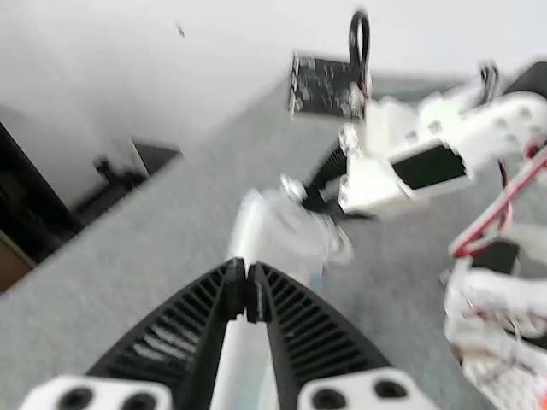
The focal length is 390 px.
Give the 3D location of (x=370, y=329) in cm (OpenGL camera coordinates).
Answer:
(9.9, -12.0, -36.3)

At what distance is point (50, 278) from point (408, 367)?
439 millimetres

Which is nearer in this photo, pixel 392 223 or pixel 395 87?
pixel 392 223

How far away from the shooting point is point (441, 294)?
0.37m

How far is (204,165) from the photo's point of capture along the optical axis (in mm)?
602

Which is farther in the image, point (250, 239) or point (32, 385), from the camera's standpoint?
point (32, 385)

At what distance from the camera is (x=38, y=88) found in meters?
1.52

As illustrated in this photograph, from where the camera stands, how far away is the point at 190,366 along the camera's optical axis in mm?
85

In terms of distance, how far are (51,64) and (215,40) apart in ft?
2.85

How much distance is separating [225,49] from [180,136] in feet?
1.54

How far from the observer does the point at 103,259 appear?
1.674 feet

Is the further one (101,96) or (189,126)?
(101,96)

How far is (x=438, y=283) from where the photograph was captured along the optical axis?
1.245ft

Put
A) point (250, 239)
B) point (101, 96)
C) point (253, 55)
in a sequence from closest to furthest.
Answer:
1. point (250, 239)
2. point (253, 55)
3. point (101, 96)

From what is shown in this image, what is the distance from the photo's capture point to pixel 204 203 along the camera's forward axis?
1.771 ft

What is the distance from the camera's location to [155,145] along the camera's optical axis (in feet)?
4.99

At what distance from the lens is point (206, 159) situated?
0.61 m

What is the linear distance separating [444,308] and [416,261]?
0.181ft

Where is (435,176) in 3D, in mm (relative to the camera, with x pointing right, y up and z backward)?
(88, 13, -200)

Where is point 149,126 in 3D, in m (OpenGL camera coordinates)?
(-0.432, 0.278, -1.464)

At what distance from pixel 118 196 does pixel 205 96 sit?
0.81 m

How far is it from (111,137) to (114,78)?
390mm

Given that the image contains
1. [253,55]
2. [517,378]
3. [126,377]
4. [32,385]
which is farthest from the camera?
[253,55]
